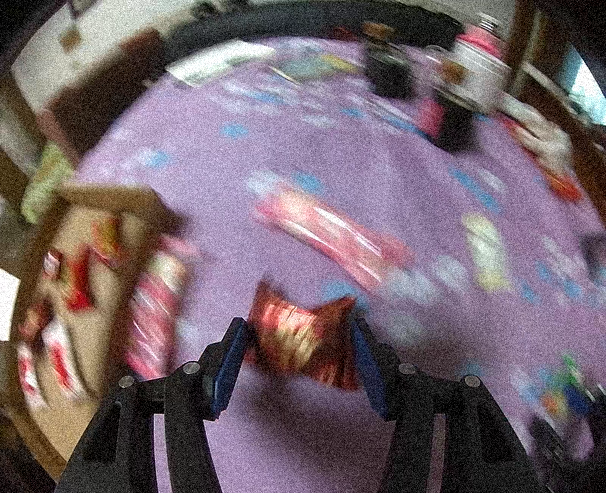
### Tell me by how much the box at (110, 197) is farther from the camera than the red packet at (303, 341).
4.4 cm

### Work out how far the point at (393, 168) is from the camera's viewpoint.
17.2 cm

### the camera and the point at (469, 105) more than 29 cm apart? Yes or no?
No

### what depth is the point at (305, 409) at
11.3 cm

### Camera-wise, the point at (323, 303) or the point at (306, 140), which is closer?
The point at (323, 303)

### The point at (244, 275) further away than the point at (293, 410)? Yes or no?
Yes

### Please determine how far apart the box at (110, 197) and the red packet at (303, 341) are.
20.2 cm

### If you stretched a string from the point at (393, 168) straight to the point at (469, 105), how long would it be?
10.7 cm

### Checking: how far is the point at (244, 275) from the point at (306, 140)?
13.3 cm

